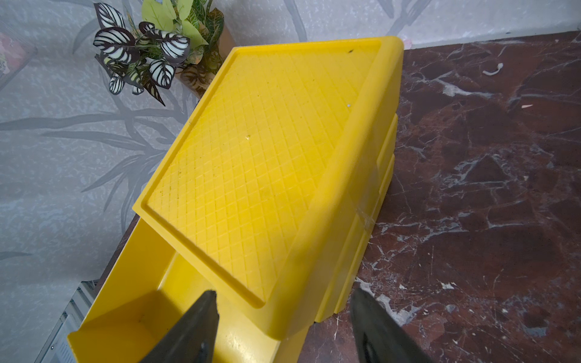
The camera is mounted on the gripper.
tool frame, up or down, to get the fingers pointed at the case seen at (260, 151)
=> Up.
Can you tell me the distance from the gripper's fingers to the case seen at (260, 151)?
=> Approximately 10.4 cm.
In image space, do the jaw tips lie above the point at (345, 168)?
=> No.
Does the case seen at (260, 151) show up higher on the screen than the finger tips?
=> Yes.
